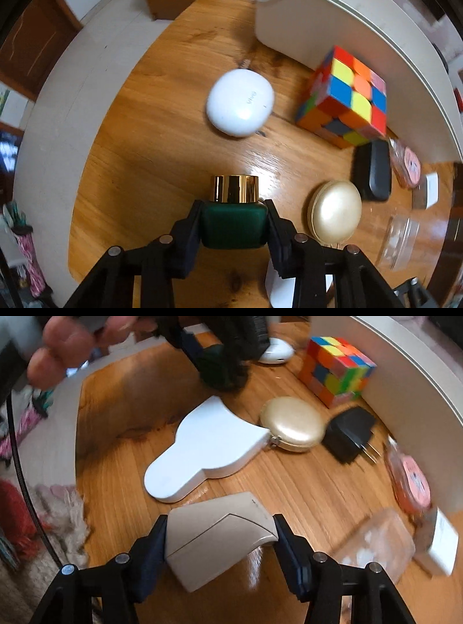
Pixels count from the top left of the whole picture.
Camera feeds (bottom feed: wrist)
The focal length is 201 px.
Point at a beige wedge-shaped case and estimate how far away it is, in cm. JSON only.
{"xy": [218, 549], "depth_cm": 9.1}
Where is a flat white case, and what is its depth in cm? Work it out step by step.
Position in the image: (209, 445)
Endpoints: (155, 498), (239, 417)
Size in pixels = sqrt((239 - 155)**2 + (498 - 417)**2) = 117 px
Real size ~ 7.7 cm
Distance from the camera = focal length * real size / size in pixels = 201 * 7.7 / 117 = 13.2 cm
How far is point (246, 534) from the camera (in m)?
0.094
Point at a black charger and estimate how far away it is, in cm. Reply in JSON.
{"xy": [350, 434], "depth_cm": 12.9}
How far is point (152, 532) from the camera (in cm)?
9.5
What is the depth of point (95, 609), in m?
0.087
